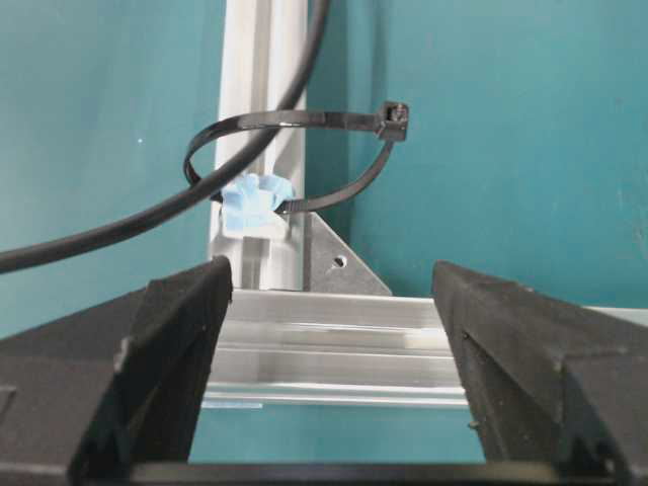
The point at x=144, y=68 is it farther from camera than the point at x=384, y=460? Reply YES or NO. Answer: YES.
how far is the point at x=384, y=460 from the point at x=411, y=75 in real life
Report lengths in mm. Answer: Approximately 154 millimeters.
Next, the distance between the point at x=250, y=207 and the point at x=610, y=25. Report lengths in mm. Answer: approx 200 millimeters
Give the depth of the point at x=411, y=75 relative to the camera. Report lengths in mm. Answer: The camera is 272 millimeters from the point at x=411, y=75.
